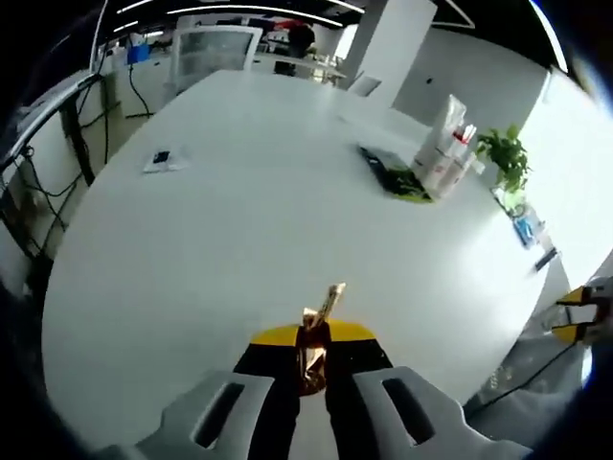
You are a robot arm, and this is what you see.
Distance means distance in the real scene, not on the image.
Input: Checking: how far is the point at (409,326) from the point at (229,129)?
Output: 0.356 m
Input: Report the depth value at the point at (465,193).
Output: 0.454 m
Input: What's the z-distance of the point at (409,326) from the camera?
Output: 0.158 m
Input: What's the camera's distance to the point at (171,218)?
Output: 0.159 m
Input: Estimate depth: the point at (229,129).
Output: 0.281 m
